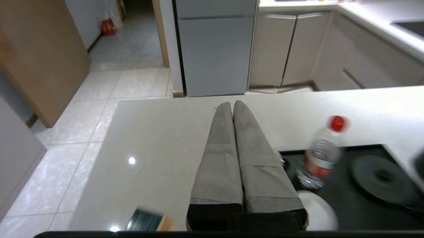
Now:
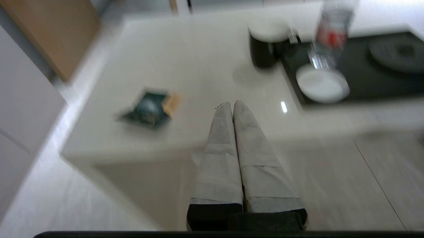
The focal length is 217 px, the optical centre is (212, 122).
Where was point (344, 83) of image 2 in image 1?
[332, 213]
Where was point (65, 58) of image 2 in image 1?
[48, 99]
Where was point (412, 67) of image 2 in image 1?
[391, 197]
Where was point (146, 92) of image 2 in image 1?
[137, 210]
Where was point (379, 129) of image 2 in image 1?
out of view
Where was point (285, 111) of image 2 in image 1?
out of view
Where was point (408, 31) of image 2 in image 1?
[384, 144]
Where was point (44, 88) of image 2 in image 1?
[23, 135]
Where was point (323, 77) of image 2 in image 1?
[311, 202]
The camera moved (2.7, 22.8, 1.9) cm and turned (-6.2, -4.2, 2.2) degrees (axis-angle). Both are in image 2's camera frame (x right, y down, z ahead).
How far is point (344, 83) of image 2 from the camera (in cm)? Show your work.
Same point in image 1: (332, 213)
Lens distortion: small
Corrected for the turn = (332, 213) rotated by (6.2, 4.2, -2.2) degrees = (352, 185)
Parallax in y = 185 − 83 = 102 px
Pixels from centre = 185 − 122 = 63 px
Depth = (focal length × move down − pixels from centre × move ahead) / parallax = (217 × 22.8 − 63 × 1.9) / 102 = (4947.6 − 119.7) / 102 = 4827.9 / 102 = 47.3 cm
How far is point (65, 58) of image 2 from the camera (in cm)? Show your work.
Same point in image 1: (48, 99)
Lens distortion: small
Corrected for the turn = (48, 99) rotated by (6.2, 4.2, -2.2) degrees = (68, 83)
Parallax in y = 83 − 58 = 25 px
Pixels from centre = 83 − 122 = -39 px
Depth = (focal length × move down − pixels from centre × move ahead) / parallax = (217 × 22.8 − (-39) × 1.9) / 25 = (4947.6 − (-74.1)) / 25 = 5021.7 / 25 = 200.9 cm
